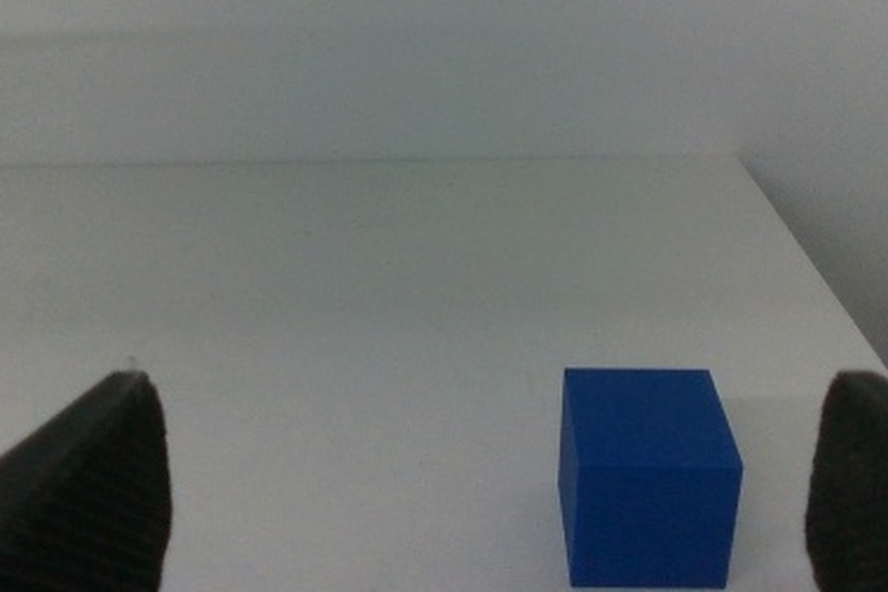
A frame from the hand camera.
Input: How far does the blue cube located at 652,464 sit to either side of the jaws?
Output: Right 5.8 cm.
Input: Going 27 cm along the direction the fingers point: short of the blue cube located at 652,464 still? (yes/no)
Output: No.
